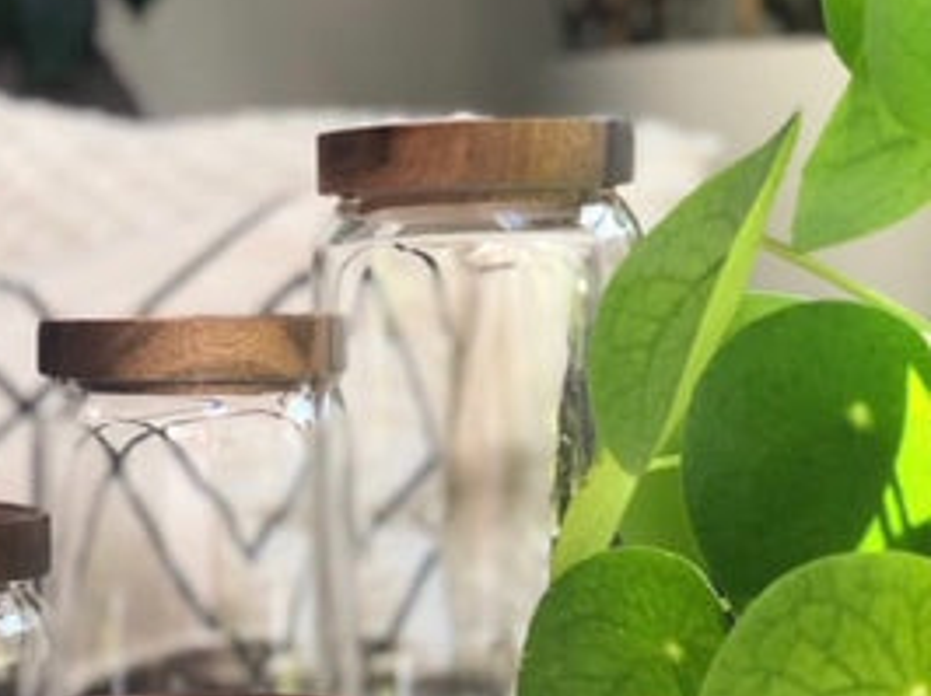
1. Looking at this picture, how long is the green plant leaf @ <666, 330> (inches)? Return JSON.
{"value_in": 4.8}
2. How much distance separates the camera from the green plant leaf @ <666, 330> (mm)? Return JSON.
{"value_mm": 1287}
